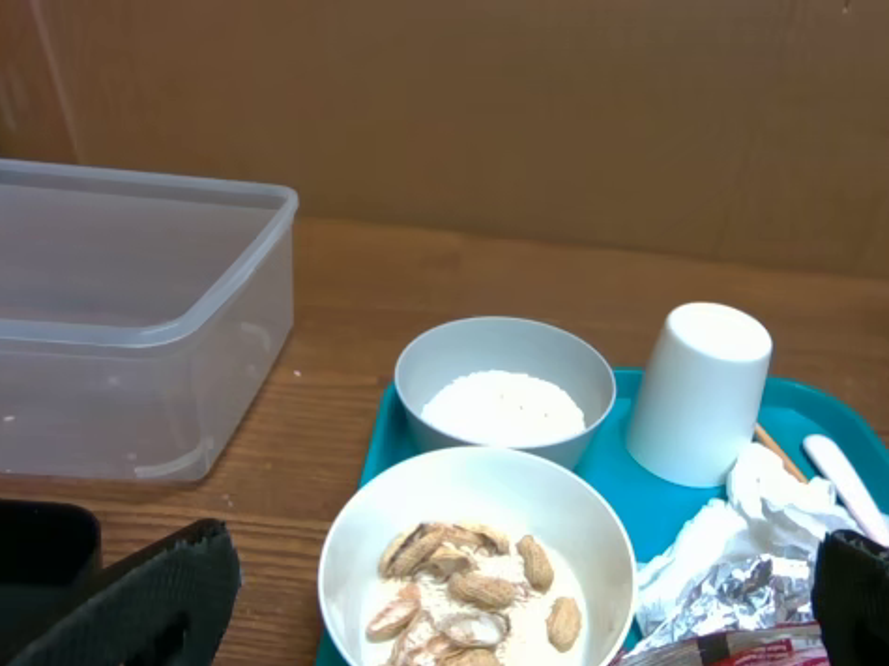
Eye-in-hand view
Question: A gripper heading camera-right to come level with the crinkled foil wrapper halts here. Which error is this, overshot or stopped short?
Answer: stopped short

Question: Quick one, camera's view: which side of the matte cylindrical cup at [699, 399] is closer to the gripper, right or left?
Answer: left

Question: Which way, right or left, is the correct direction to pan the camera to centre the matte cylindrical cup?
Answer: right

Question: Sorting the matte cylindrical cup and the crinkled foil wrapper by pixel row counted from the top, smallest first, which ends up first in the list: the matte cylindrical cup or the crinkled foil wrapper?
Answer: the matte cylindrical cup

